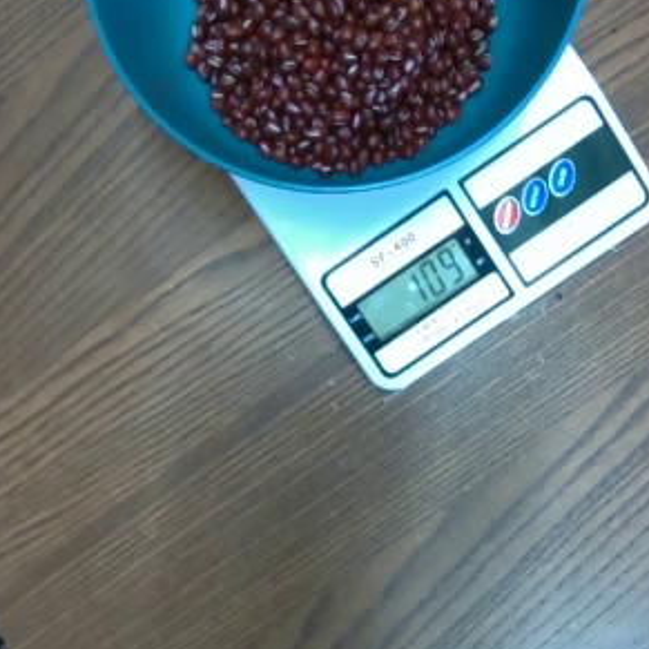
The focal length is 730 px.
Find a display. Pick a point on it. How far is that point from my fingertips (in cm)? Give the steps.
Where the fingertips would meet: at (342, 625), depth ≈ 9.5 cm
Display: at (440, 275), depth ≈ 32.1 cm
Forward = object depth − fingertip depth = 32.1 − 9.5 = 22.6 cm
Right of the fingertips ≈ 4.1 cm
Down from the fingertips ≈ -7.5 cm
Straight-line distance = √(forward² + right² + down²) = √(22.6² + 4.1² + (-7.5)²) = 24.2 cm
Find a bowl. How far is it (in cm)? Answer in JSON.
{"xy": [538, 7], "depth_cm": 26.1}
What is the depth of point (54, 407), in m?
0.346
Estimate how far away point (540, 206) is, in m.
0.317
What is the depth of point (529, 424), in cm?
34.0
